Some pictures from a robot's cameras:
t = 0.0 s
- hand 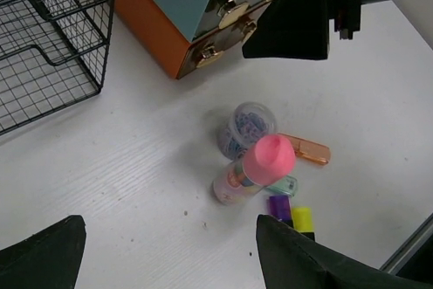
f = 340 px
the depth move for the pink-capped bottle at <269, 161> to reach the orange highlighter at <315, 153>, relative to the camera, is farther
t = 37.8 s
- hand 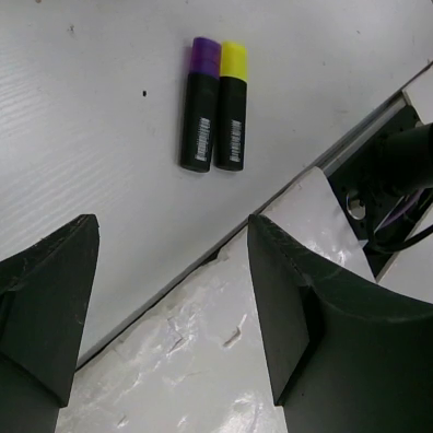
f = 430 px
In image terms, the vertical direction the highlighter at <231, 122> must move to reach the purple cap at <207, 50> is up.
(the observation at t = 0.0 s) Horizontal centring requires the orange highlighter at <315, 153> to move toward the left.
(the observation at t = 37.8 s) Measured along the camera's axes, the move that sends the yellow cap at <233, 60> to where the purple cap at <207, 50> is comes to 2.2 cm to the left, 0.4 cm up and 1.3 cm back.
